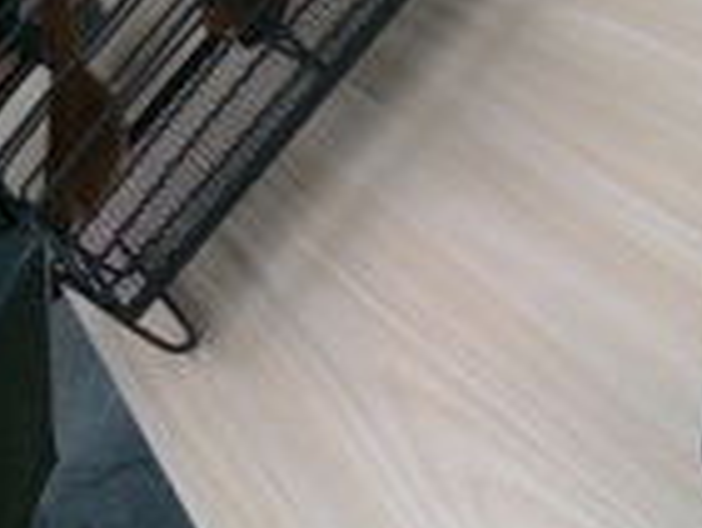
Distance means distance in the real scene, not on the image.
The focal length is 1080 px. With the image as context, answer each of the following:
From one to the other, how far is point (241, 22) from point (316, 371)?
11.9 cm

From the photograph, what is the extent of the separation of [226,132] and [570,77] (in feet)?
0.459

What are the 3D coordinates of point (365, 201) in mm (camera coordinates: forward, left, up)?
(337, -4, 20)

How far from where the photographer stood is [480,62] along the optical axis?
0.336 metres

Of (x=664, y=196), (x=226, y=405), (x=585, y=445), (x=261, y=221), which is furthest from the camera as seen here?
(x=261, y=221)

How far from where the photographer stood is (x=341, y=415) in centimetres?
29.7

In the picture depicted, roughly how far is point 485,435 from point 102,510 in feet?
4.035

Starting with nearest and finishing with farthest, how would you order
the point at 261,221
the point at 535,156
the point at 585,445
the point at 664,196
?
the point at 585,445 → the point at 664,196 → the point at 535,156 → the point at 261,221

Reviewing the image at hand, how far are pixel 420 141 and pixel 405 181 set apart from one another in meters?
0.015

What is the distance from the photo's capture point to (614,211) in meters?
0.275

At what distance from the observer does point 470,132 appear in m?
0.323

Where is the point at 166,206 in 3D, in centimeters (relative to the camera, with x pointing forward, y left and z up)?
(39.7, 6.9, 2.1)

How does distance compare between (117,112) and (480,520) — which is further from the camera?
(117,112)

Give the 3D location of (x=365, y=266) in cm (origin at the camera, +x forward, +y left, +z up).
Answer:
(32.2, -0.4, 0.0)

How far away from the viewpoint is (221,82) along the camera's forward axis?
416mm

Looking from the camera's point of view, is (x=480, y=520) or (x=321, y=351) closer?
(x=480, y=520)

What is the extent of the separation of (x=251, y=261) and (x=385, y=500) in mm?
113

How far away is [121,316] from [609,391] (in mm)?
151

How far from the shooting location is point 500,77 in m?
0.327

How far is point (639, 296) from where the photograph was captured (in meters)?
0.257

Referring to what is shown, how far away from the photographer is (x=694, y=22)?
0.953 ft

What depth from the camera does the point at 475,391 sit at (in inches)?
10.73

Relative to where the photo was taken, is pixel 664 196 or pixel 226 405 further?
pixel 226 405
